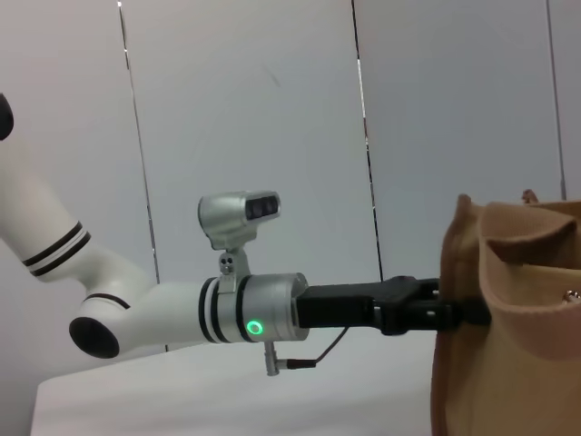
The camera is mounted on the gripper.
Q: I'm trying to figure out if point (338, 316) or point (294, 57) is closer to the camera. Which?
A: point (338, 316)
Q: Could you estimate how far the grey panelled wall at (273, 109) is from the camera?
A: ~38.0 inches
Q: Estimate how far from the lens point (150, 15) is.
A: ~35.0 inches
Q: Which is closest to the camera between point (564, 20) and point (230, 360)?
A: point (564, 20)
